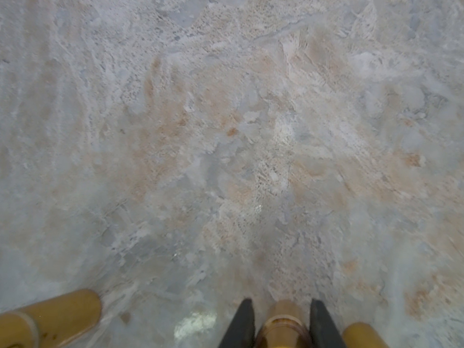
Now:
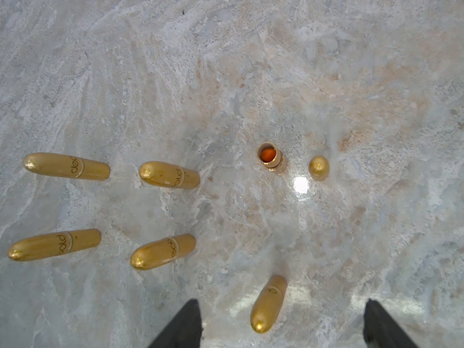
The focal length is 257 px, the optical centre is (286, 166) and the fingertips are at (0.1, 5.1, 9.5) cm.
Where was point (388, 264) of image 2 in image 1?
out of view
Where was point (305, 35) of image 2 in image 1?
[368, 69]
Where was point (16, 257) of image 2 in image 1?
out of view
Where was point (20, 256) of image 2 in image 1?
out of view
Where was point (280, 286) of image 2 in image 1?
out of view
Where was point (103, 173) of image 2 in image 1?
out of view
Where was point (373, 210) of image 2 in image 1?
out of view
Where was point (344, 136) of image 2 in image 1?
[420, 284]
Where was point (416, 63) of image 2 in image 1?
out of view
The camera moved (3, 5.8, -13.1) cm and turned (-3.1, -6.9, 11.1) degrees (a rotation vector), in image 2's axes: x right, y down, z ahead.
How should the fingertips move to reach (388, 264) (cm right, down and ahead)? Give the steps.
Match in image 1: out of view, so can't triangulate
Estimated depth ~ 22.8 cm
Right of the camera ~ 9.1 cm
Down from the camera ~ 8.1 cm
Offset = (right, down, depth) - fingertips = (9.1, 8.1, 22.8) - (0.1, 5.1, 9.5) = (9.0, 3.0, 13.3) cm
Would closing now pinch that exact spot? no
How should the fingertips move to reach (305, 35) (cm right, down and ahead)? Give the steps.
Match in image 1: (368, 69)
Lens distortion: small
Corrected for the turn = (368, 69) rotated by (3.1, 6.9, -11.1) degrees = (382, 30)
Parallax in x = 382 - 305 = 77 px
Pixels from centre = 382 - 286 = 96 px
Depth = (focal length * move right - pixels from centre * move ahead) / parallax = (257 * 3 - 96 * (-13.1)) / 77 = (771 - (-1257.6)) / 77 = 2028.6 / 77 = 26.3 cm
Right of the camera ~ 2.1 cm
Down from the camera ~ -12.6 cm
Offset = (right, down, depth) - fingertips = (2.1, -12.6, 26.3) - (0.1, 5.1, 9.5) = (2.0, -17.7, 16.8) cm
Would closing now pinch that exact spot? no
